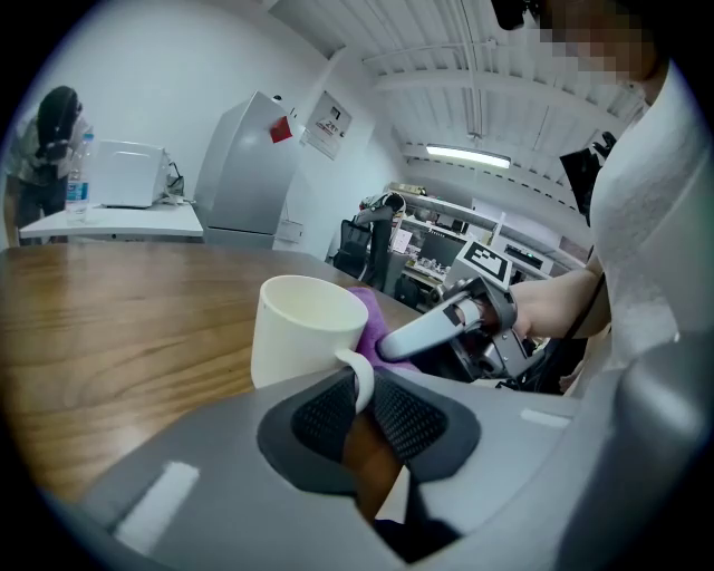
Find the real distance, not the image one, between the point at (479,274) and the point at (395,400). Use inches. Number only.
6.4
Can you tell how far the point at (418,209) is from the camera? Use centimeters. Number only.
314.7
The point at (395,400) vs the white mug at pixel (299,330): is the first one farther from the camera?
nope
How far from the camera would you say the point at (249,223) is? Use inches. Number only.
39.4
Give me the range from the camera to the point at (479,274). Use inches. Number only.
6.6
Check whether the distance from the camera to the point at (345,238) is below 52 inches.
nope
